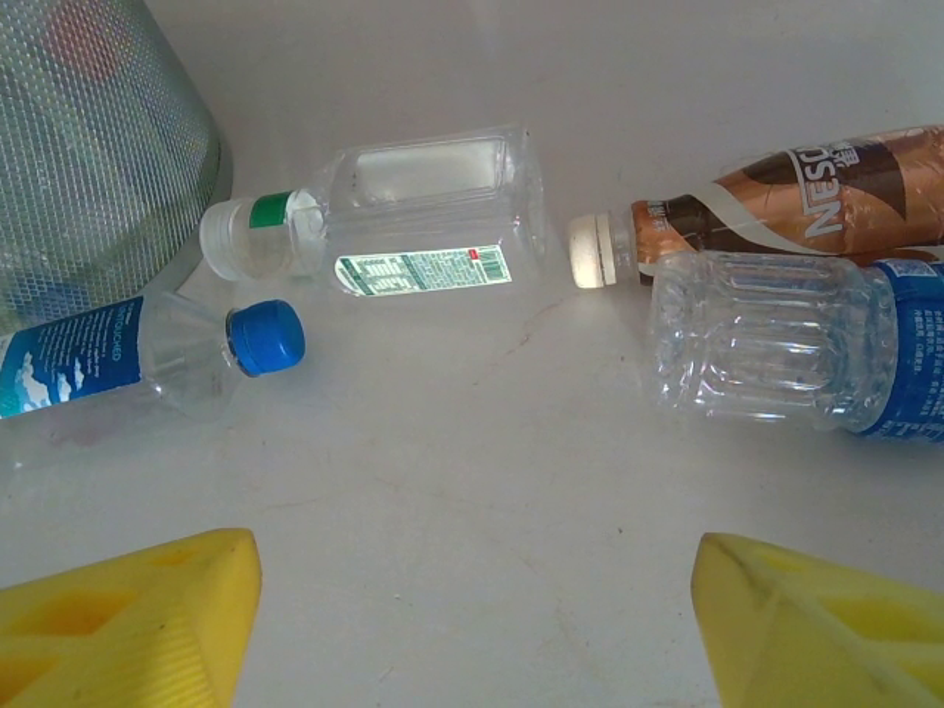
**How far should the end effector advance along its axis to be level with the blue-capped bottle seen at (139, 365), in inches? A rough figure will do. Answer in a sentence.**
Ignoring sideways offset, the blue-capped bottle seen at (139, 365) is ahead of the fingertips along the approach axis by 5 in.

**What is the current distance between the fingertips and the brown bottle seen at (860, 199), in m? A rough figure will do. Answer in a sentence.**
The brown bottle seen at (860, 199) lies roughly 0.20 m from the fingertips.

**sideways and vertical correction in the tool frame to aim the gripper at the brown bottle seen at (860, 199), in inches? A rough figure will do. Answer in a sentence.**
The alignment correction needed for the brown bottle seen at (860, 199) in the tool frame is 5 in right and 1 in up.

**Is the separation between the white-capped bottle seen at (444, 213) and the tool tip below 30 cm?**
Yes

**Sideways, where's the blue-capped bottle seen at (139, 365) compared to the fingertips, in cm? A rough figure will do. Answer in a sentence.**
The lateral move that lines the hand up with the blue-capped bottle seen at (139, 365) is 13 cm left.

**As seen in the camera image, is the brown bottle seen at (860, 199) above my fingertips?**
Yes.

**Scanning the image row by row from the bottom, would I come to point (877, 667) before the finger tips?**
Yes.

